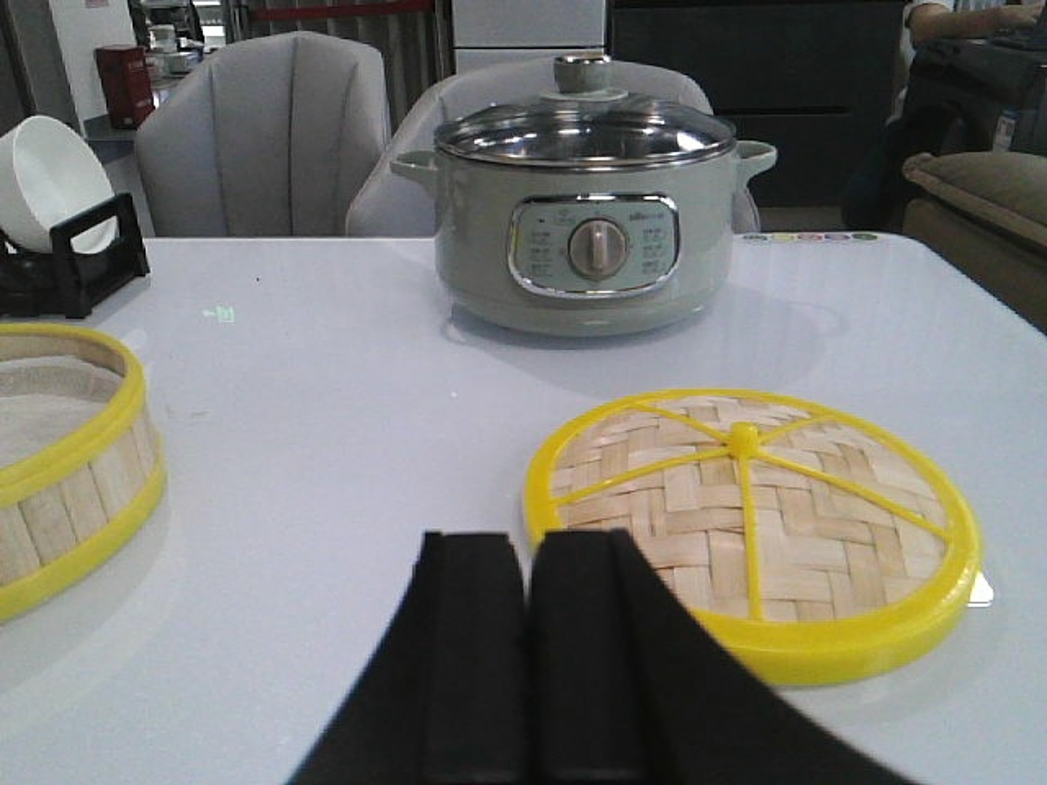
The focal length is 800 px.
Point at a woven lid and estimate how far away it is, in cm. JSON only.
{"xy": [808, 535], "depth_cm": 35.6}
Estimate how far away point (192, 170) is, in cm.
148.4
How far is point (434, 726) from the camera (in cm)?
7.6
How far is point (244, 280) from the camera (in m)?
0.766
